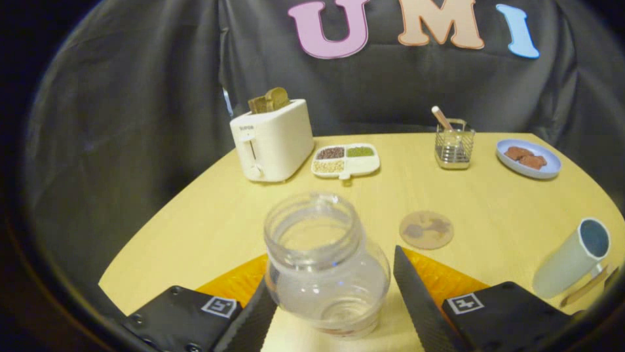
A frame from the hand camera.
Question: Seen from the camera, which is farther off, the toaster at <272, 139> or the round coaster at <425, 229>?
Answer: The toaster.

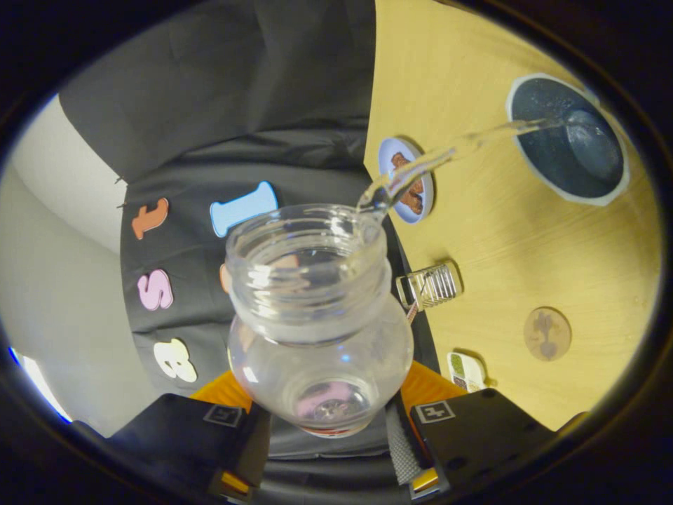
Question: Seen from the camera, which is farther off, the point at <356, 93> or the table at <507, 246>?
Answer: The point at <356, 93>.

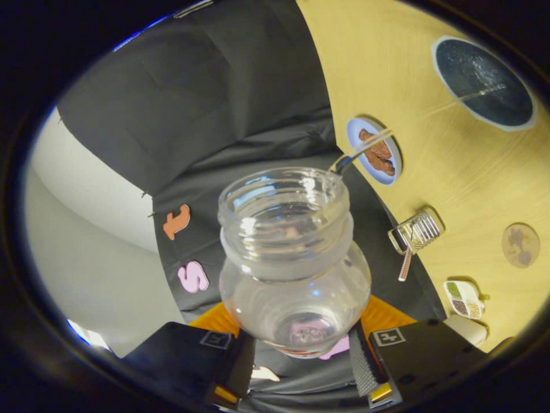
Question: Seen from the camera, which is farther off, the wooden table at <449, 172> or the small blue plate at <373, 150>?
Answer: The small blue plate.

